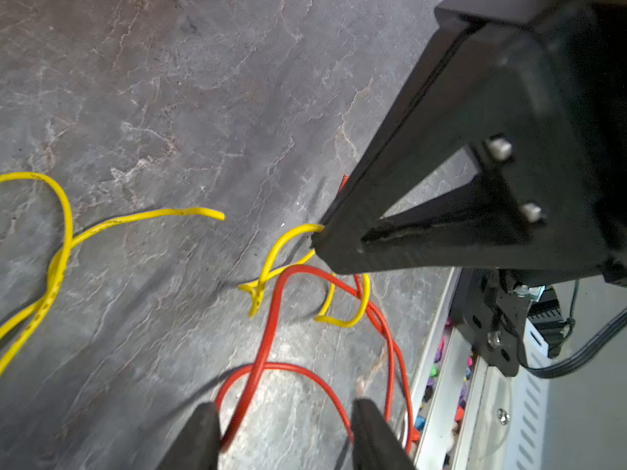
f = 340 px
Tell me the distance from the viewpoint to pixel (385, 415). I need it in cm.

Depth: 21 cm.

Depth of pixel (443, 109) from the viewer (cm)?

Somewhere near 8 cm.

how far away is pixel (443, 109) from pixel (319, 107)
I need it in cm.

My estimate is 18 cm.

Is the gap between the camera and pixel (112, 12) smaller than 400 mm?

Yes.

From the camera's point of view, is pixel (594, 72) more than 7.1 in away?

No.

